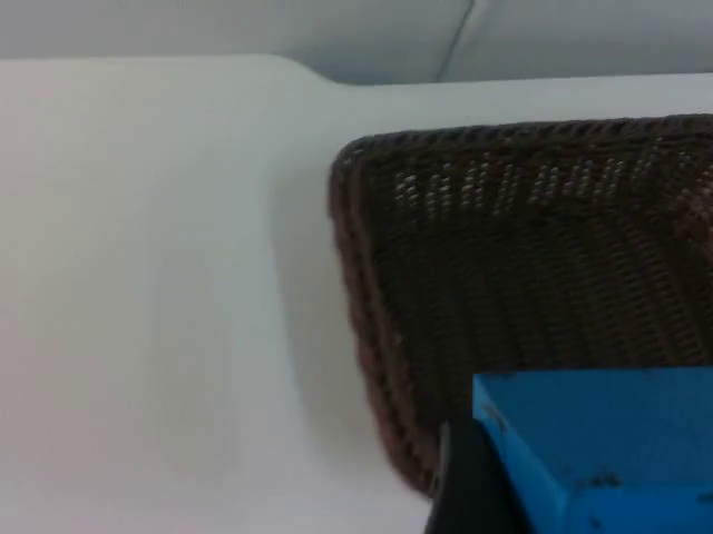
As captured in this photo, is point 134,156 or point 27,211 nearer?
point 27,211

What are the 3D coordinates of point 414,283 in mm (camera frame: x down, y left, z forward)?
(2, -31, 394)

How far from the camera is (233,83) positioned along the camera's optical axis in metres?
0.451

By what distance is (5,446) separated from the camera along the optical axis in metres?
0.329

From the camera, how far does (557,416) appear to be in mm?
92

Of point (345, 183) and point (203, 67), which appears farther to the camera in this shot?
point (203, 67)

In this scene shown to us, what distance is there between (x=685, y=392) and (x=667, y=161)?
379mm

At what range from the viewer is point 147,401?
352mm

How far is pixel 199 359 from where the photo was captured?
0.367 metres

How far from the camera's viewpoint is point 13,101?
41.2cm

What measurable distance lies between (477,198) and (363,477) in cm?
17.5

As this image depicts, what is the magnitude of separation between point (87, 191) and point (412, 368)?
0.212m

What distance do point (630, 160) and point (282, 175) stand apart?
0.215 meters

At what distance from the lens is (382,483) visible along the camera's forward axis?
358 mm

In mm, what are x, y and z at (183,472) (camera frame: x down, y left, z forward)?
(95, 88, 340)

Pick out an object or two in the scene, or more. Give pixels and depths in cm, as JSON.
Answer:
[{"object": "wicker basket", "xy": [524, 256], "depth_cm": 42.1}, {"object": "blue cube", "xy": [607, 451], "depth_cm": 8.3}]

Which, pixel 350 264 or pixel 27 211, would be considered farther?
pixel 27 211

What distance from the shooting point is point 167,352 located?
1.197 feet
